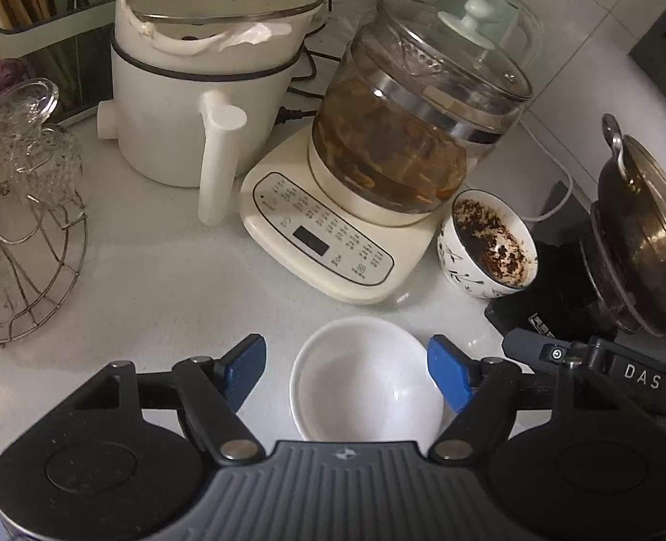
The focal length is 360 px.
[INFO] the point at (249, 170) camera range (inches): 13.2
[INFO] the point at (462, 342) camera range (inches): 13.9
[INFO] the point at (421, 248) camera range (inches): 13.5
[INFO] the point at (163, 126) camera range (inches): 9.8
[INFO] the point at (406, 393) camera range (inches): 11.0
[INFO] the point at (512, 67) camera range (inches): 9.2
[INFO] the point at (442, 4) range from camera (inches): 18.2
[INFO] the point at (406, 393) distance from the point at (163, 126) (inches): 11.3
